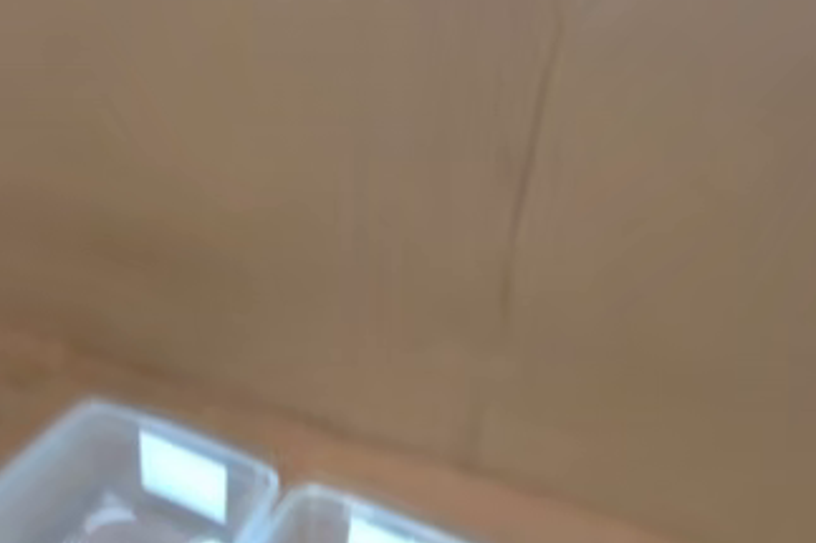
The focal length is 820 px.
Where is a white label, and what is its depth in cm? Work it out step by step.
Position in the image: (188, 478)
Endpoints: (140, 457), (225, 495)
Size in pixels = sqrt((225 - 140)^2 + (495 - 457)^2) = 93 px
True size ≈ 8.0 cm
Depth = focal length * true size / size in pixels = 820 * 8.0 / 93 = 70.5 cm
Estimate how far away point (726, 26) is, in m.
0.487
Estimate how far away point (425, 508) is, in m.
0.720
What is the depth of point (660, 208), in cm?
56.6
